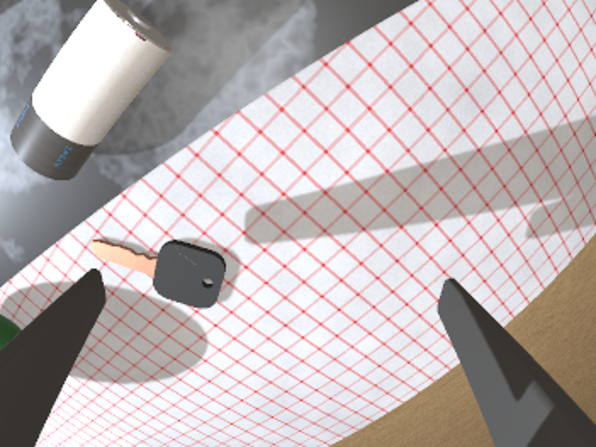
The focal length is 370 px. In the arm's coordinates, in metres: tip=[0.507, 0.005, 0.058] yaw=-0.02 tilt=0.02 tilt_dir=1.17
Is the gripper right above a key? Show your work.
Key: pixel (174, 269)
Spot straight below the gripper: (272, 253)
Error right in the picture ≈ -0.035 m
Error up in the picture ≈ -0.007 m
Picture right, in the arm's axes = (cos(yaw), sin(yaw)) = (cos(-0.02), sin(-0.02)) = (1.000, -0.020)
Picture up, in the arm's axes = (-sin(yaw), cos(yaw)) = (0.020, 1.000)
Move = error right × picture right + error up × picture up = -0.035 × (1.000, -0.020) + (-0.007) × (0.020, 1.000) = (-0.035, -0.006) m
Target = tip + move = (0.507, 0.005) + (-0.035, -0.006) = (0.472, -0.001) m
Distance to move = √((-0.035)² + (-0.006)²) = 0.036 m
Lined up (within 0.02 m)? 0.036 ≥ 0.02, so no
